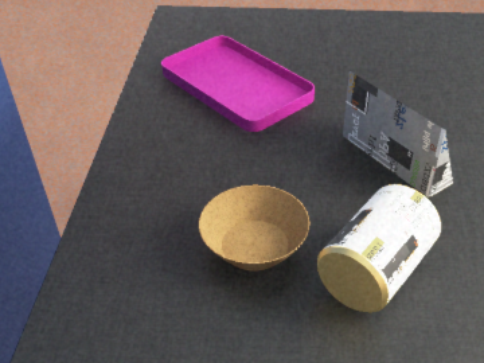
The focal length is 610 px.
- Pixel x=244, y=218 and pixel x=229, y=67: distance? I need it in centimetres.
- Approx. 31.5 cm.
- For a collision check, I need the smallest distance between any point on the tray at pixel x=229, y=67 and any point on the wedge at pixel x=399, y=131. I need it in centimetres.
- Approx. 7.7 cm.
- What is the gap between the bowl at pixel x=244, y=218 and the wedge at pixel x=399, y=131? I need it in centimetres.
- Approx. 14.4 cm.
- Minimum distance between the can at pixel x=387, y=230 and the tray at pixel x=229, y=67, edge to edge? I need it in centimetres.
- Approx. 20.6 cm.
